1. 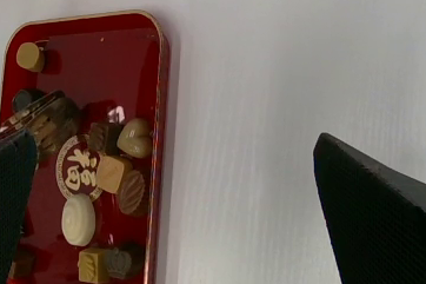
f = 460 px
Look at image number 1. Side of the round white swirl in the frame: left.
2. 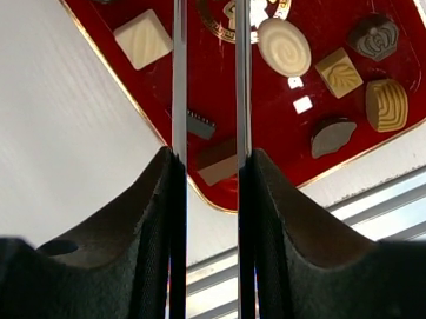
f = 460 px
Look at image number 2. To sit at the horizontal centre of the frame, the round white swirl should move left.
